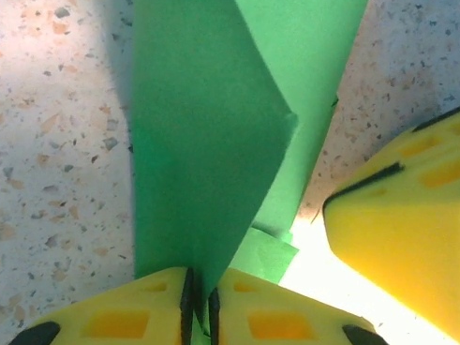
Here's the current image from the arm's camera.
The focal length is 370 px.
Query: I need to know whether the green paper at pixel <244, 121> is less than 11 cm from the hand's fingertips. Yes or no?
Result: Yes.
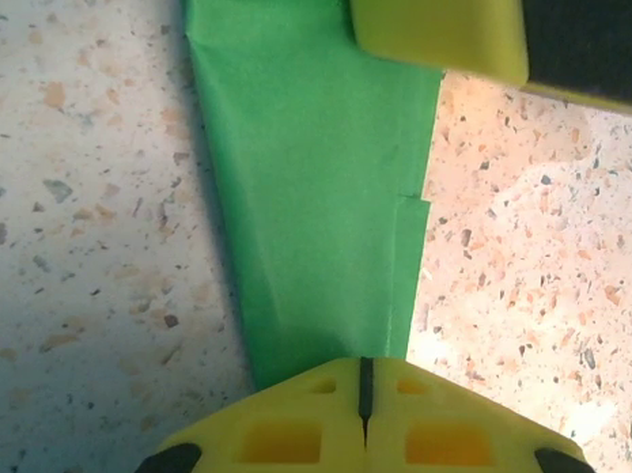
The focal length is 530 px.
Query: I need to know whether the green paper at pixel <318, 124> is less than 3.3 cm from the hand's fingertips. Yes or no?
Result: No.
